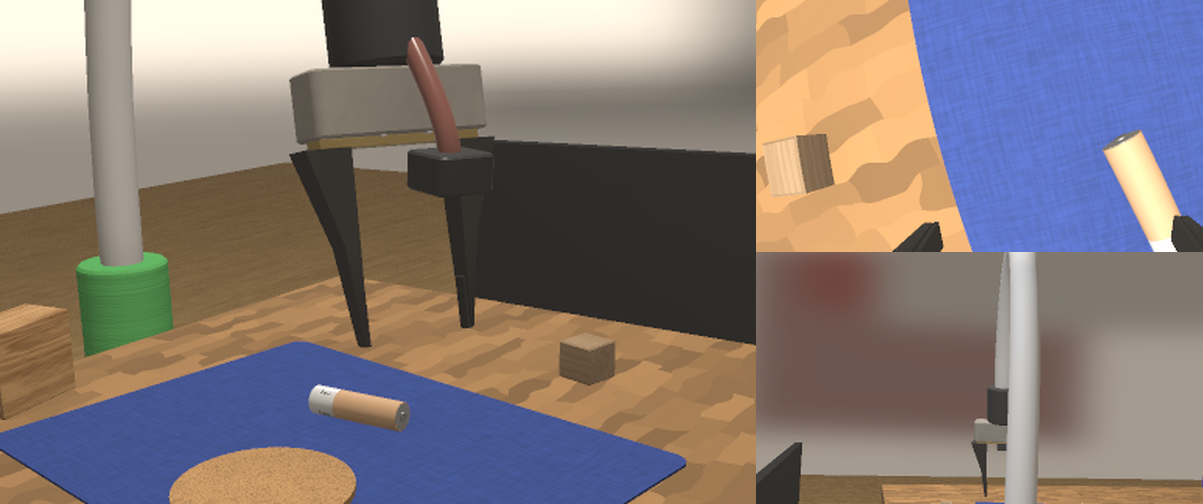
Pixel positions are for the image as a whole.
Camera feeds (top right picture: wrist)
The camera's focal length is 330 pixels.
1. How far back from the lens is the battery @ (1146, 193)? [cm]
Around 11.6 cm.
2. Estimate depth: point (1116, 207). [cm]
The camera is 13.5 cm from point (1116, 207).
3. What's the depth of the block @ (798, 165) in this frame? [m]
Around 0.140 m.
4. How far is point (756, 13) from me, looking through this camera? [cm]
I'd estimate 17.8 cm.
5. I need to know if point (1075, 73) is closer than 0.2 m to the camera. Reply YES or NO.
YES
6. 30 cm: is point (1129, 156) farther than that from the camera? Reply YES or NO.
NO
